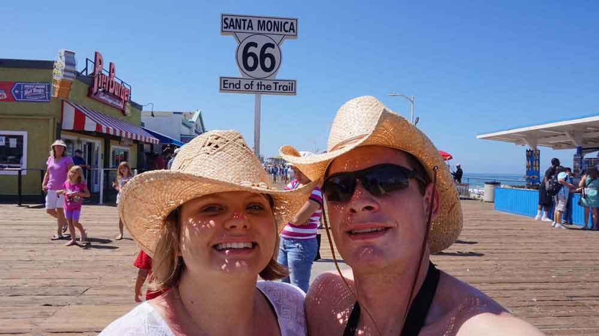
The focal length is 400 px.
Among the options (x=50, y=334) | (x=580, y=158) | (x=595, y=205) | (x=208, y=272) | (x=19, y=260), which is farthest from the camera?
(x=580, y=158)

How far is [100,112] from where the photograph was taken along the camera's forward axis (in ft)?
57.6

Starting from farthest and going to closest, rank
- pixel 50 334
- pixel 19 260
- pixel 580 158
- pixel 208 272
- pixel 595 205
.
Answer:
pixel 580 158 → pixel 595 205 → pixel 19 260 → pixel 50 334 → pixel 208 272

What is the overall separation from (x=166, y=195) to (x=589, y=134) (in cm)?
1998

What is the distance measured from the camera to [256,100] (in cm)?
433

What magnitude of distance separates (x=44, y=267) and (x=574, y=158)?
1893 centimetres

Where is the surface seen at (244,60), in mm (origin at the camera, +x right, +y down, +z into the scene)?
(-586, -1143, 4184)

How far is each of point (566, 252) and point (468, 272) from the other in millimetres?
3416

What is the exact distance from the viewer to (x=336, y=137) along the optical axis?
5.51ft

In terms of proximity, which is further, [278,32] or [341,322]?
[278,32]

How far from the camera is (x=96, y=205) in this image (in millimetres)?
14000

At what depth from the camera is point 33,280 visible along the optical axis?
5.46 meters

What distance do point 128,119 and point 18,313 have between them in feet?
61.6

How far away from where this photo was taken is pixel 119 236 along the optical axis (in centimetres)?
853

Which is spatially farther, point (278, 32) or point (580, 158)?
point (580, 158)

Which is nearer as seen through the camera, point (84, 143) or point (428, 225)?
point (428, 225)

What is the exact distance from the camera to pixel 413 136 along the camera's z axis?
1.57m

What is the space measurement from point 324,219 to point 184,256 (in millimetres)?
744

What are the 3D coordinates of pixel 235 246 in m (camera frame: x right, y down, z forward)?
(-0.24, 0.30, 1.52)

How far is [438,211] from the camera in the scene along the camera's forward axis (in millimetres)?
1744

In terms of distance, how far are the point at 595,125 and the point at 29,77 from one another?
812 inches

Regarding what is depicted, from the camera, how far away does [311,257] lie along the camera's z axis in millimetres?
4098

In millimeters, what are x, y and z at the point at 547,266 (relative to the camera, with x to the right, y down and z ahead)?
(4406, 1763, 7039)
